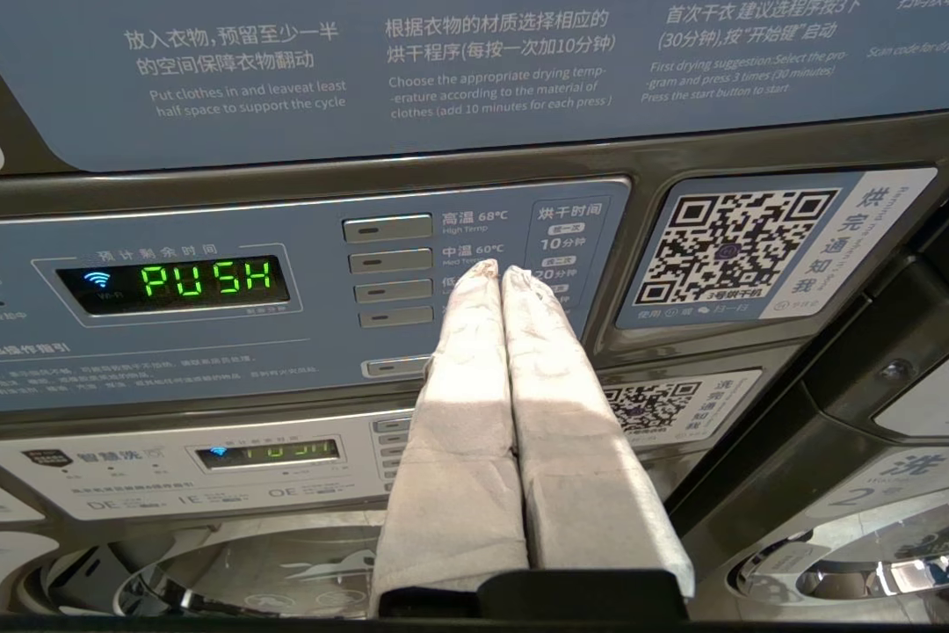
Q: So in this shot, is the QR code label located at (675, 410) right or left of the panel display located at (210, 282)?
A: Right.
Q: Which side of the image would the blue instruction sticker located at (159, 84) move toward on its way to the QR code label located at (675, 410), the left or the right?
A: Right.
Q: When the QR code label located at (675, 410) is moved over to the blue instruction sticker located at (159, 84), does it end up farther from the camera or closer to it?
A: Closer.
